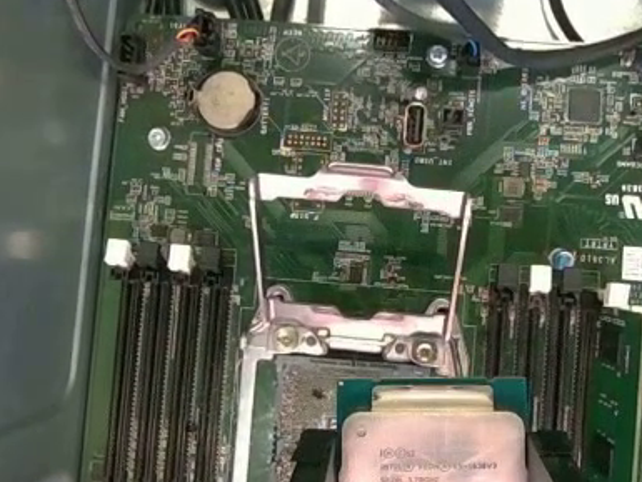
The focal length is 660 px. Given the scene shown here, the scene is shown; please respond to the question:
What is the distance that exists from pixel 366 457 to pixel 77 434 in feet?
0.41

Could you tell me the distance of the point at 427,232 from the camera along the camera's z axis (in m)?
0.22

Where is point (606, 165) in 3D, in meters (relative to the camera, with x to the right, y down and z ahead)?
(0.097, -0.025, 0.216)

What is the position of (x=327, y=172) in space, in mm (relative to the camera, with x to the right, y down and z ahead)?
(3, -23, 226)

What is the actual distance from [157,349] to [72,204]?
5.6 centimetres

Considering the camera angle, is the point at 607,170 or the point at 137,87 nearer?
the point at 607,170

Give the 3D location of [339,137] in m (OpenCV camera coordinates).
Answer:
(0.007, -0.036, 0.228)

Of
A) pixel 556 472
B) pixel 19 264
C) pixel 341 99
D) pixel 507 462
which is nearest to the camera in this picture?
pixel 556 472

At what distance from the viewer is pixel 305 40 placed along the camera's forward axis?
0.23m

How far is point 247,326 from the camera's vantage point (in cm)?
23.1

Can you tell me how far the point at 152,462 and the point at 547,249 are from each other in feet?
0.50

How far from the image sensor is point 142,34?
0.24 metres

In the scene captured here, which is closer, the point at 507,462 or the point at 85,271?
the point at 507,462

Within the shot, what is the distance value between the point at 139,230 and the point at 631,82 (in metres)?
0.18

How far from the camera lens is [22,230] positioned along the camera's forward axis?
197 millimetres

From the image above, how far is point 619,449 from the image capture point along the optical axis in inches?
7.47

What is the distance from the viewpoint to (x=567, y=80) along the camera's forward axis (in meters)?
0.22

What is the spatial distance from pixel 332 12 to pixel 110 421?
0.536 ft

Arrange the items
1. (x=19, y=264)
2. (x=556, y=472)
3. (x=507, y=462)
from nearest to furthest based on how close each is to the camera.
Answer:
(x=556, y=472), (x=507, y=462), (x=19, y=264)

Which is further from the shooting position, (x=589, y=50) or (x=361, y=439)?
(x=589, y=50)

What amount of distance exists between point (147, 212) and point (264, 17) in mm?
84

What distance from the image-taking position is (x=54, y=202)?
21.2 cm

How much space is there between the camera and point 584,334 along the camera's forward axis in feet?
0.69
